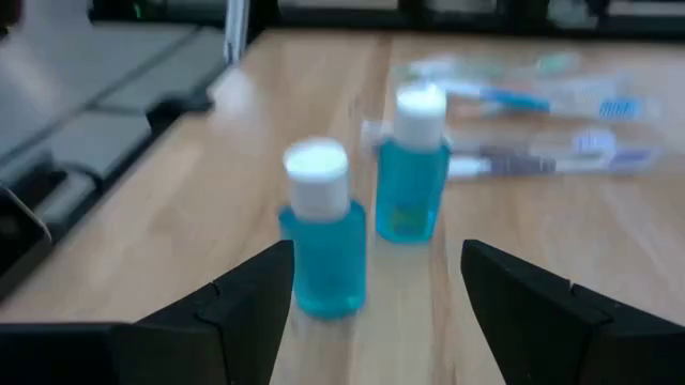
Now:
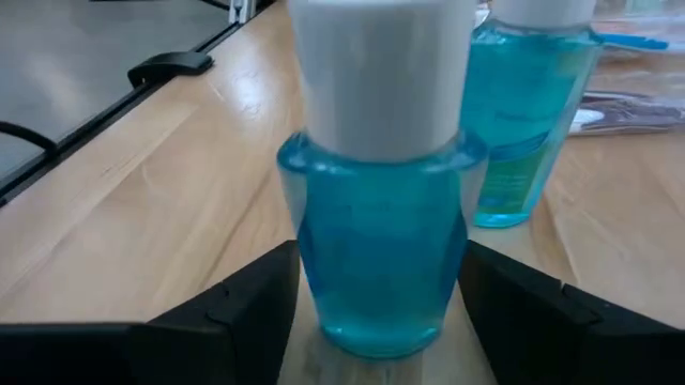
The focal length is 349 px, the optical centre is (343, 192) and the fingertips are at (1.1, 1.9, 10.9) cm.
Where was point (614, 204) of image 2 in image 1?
[484, 229]
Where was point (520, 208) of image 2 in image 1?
[421, 233]
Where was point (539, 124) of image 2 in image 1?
[422, 192]
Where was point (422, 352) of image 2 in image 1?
[355, 313]
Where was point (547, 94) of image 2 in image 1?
[423, 178]
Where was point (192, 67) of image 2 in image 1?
[196, 108]
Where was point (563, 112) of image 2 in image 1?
[434, 186]
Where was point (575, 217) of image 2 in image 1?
[458, 238]
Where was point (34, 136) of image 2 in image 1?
[88, 172]
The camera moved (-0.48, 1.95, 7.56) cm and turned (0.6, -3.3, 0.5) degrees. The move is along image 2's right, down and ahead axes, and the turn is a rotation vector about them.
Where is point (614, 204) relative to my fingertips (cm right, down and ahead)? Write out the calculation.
In image 1: (484, 229)
Lens distortion: small
Corrected for the turn = (484, 229) rotated by (-0.6, 3.3, -0.5) degrees = (508, 232)
Shift in x = 508 - 614 = -106 px
Pixels from centre = 508 - 343 = 165 px
Depth = (focal length × move right - pixels from centre × move ahead) / shift = (349 × (-0.48) - 165 × 7.56) / (-106) = (-167.52 - 1247.4) / (-106) = -1414.92 / (-106) = 13.3 cm
Right of the camera ≈ 10.5 cm
Down from the camera ≈ 0.5 cm
From the fingertips = (right, down, depth) - fingertips = (10.5, 0.5, 13.3) - (1.1, 1.9, 10.9) = (9.4, -1.4, 2.4) cm
Would the fingertips close on that exact spot? no
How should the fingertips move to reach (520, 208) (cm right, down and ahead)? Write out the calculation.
In image 1: (421, 233)
Lens distortion: small
Corrected for the turn = (421, 233) rotated by (-0.6, 3.3, -0.5) degrees = (443, 237)
Shift in x = 443 - 520 = -77 px
Pixels from centre = 443 - 343 = 100 px
Depth = (focal length × move right - pixels from centre × move ahead) / shift = (349 × (-0.48) - 100 × 7.56) / (-77) = (-167.52 - 756) / (-77) = -923.52 / (-77) = 12.0 cm
Right of the camera = (x - centre x) × depth / focal length = (520 - 343) × 12.0 / 349 = 6.1 cm
Down from the camera = (y - centre y) × depth / focal length = (208 - 192) × 12.0 / 349 = 0.6 cm
From the fingertips = (right, down, depth) - fingertips = (6.1, 0.6, 12.0) - (1.1, 1.9, 10.9) = (5.0, -1.3, 1.1) cm
Would the fingertips close on that exact spot? no
